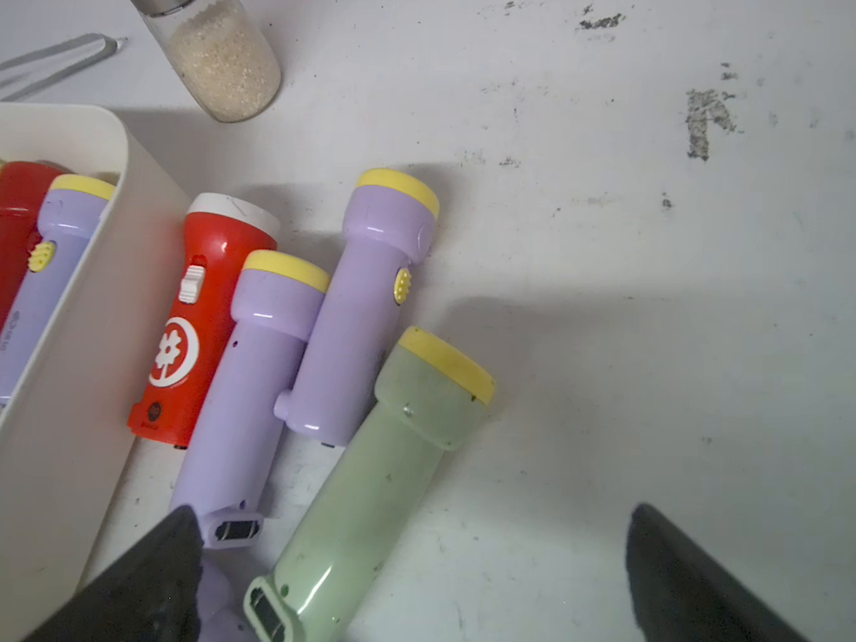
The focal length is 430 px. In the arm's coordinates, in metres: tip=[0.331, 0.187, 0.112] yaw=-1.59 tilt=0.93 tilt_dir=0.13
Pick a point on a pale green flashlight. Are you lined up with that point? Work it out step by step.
Pale green flashlight: pixel (375, 487)
Where the gripper would land if lowered straight down: (460, 518)
Offset right in the image: about -0.028 m
Offset up in the image: about 0.009 m
Image right, in the arm's axes = (cos(yaw), sin(yaw)) = (cos(-1.59), sin(-1.59)) = (-0.019, -1.000)
Image up, in the arm's axes = (-sin(yaw), cos(yaw)) = (1.000, -0.019)
Move = offset right * image right + offset up * image up = -0.028 * (-0.019, -1.000) + 0.009 * (1.000, -0.019) = (0.010, 0.028) m
New position = tip + move = (0.331, 0.187) + (0.010, 0.028) = (0.341, 0.215) m
Distance to move = sqrt(0.010^2 + 0.028^2) = 0.030 m
Lined up (within 0.02 m)? 0.030 >= 0.02, so no
